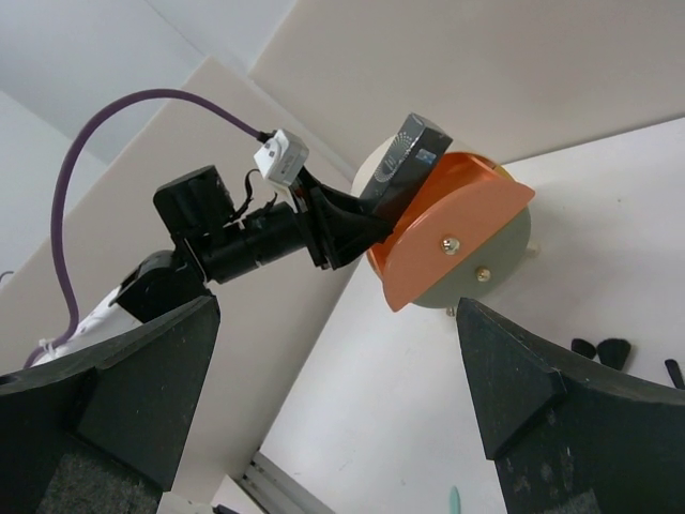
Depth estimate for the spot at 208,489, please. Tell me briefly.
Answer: The camera sees the spot at 208,489 at a depth of 33.7 in.
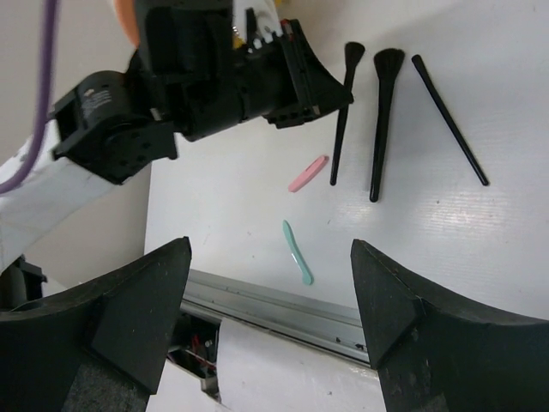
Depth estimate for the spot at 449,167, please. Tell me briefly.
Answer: The camera sees the spot at 449,167 at a depth of 14.3 in.
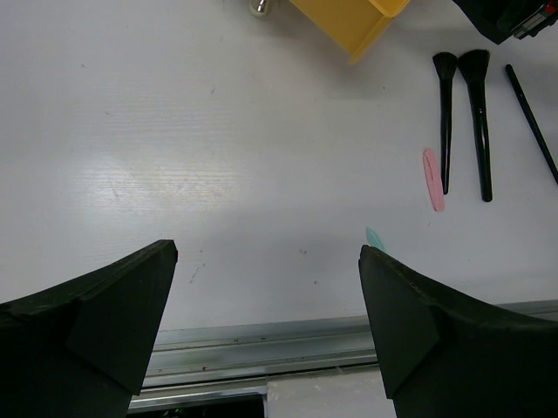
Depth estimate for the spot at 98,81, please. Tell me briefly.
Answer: The camera sees the spot at 98,81 at a depth of 14.6 in.
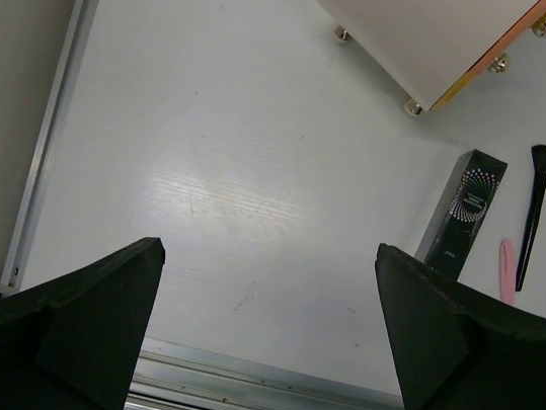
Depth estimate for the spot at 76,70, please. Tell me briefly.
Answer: The camera sees the spot at 76,70 at a depth of 19.7 in.
